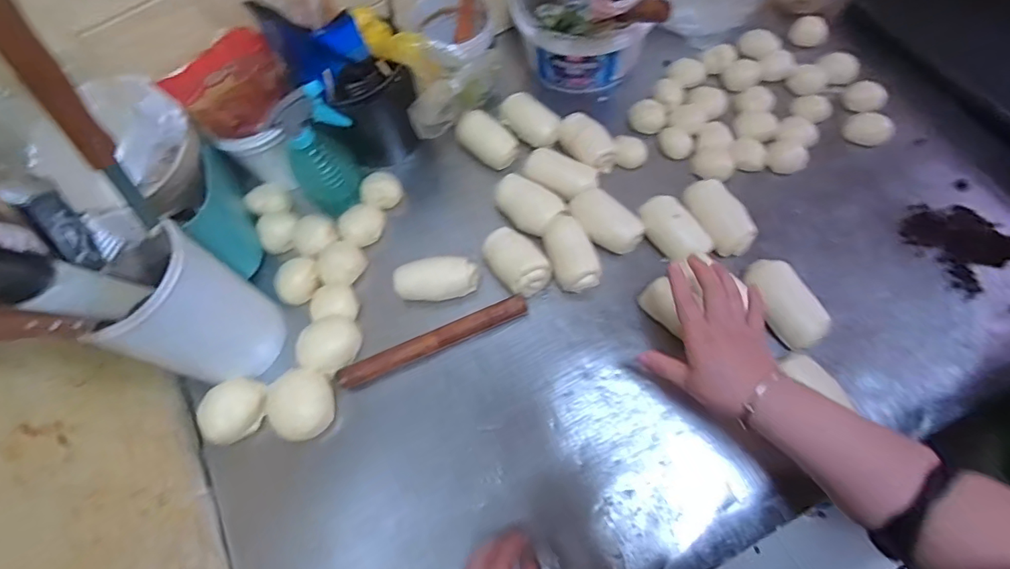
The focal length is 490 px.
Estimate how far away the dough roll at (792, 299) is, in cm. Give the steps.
Edge pixels: (752, 262), (817, 343)
Physical size ≈ 12.2 cm
Size in the image = sqrt((817 - 752)^2 + (343 - 262)^2) = 104 px
Depth = focal length * physical size / size in the image = 490 * 12.2 / 104 = 57.5 cm
